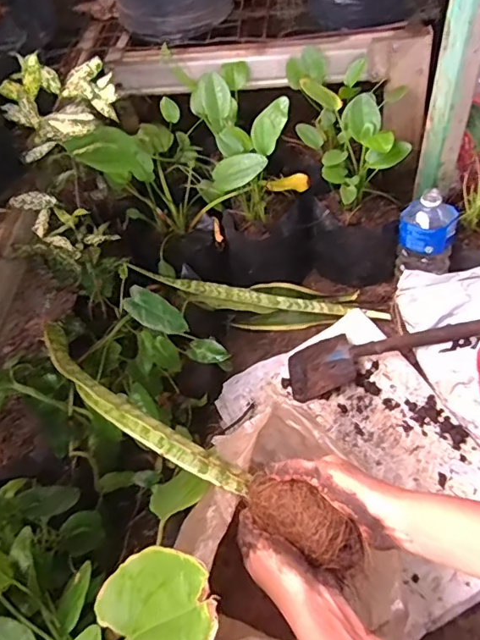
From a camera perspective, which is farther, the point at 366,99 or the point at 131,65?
the point at 131,65

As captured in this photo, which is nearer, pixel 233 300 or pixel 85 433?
pixel 85 433

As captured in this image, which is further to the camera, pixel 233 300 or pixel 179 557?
pixel 233 300

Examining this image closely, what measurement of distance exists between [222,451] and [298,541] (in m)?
0.141

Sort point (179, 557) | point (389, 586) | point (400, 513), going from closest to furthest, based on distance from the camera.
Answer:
point (179, 557) < point (400, 513) < point (389, 586)

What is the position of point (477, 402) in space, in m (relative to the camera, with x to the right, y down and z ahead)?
(0.354, 0.123, 0.763)

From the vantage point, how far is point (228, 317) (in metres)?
0.939

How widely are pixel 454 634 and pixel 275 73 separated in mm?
925

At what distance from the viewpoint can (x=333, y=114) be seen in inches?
36.01

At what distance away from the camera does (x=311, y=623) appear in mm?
393

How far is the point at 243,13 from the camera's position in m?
1.096

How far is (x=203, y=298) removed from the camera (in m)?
0.916

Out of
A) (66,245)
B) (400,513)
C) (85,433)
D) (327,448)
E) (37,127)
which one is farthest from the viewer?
(85,433)

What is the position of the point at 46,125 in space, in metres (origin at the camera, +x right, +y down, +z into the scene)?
(-0.256, -0.259, 0.691)

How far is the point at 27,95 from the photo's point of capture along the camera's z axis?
0.742 m

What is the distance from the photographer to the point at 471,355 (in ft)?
2.610

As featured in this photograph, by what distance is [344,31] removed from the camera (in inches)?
35.56

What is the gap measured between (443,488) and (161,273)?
57.1 centimetres

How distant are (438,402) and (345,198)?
356mm

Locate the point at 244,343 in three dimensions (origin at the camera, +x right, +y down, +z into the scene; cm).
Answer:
(0.9, 4.2, 95.3)

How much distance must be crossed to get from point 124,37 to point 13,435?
78.5cm

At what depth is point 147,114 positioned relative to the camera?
108.4 cm

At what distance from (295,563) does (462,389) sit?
47.1cm
